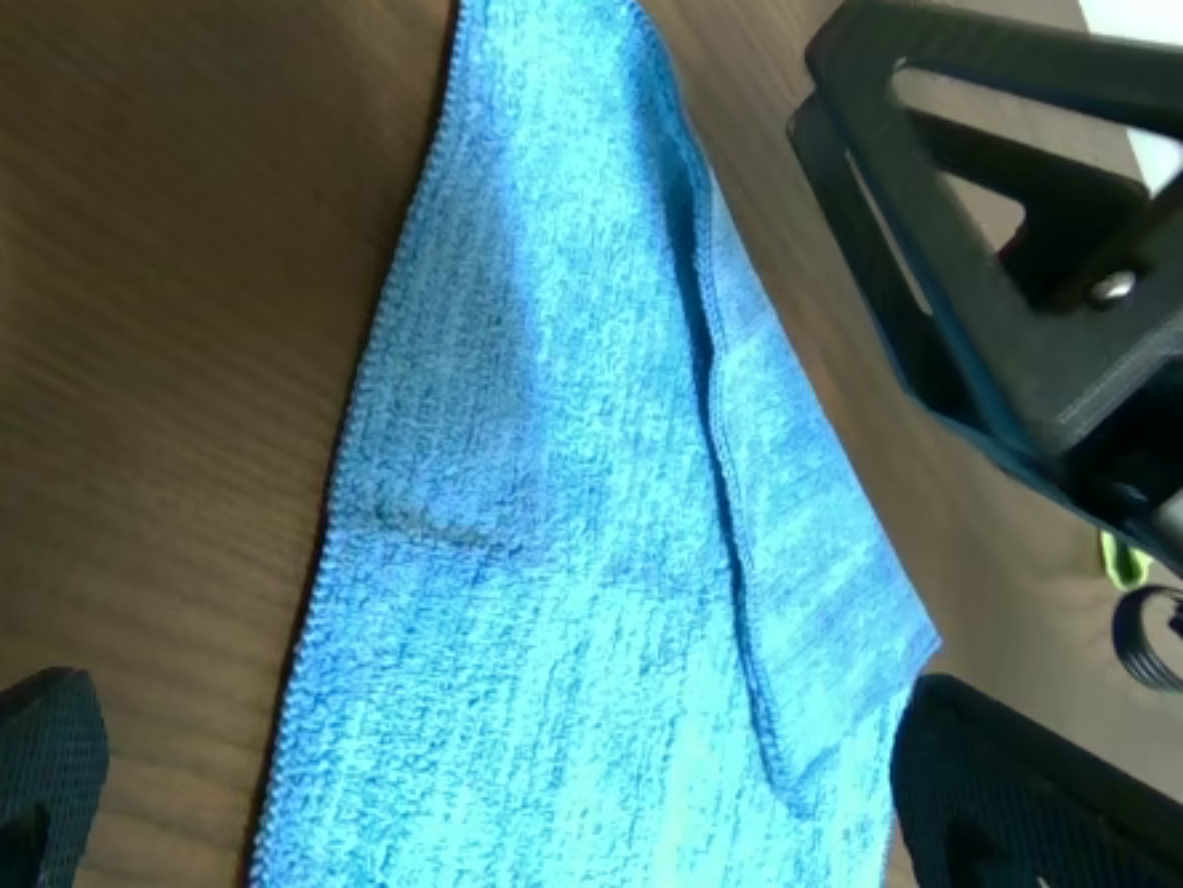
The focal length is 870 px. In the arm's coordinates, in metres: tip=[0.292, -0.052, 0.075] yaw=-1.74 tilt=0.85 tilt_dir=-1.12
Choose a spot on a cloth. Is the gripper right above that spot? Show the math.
Cloth: at (619, 644)
Going straight down, the gripper lands at: (153, 587)
Error right in the picture ~ 0.131 m
Error up in the picture ~ -0.034 m
Picture right, in the arm's axes = (cos(yaw), sin(yaw)) = (cos(-1.74), sin(-1.74)) = (-0.168, -0.986)
Picture up, in the arm's axes = (-sin(yaw), cos(yaw)) = (0.986, -0.168)
Move = error right * picture right + error up * picture up = 0.131 * (-0.168, -0.986) + (-0.034) * (0.986, -0.168) = (-0.056, -0.123) m
Goal = tip + move = (0.292, -0.052) + (-0.056, -0.123) = (0.236, -0.175) m
Distance to move = sqrt((-0.056)**2 + (-0.123)**2) = 0.135 m
Lined up (within 0.02 m)? 0.135 >= 0.02, so no
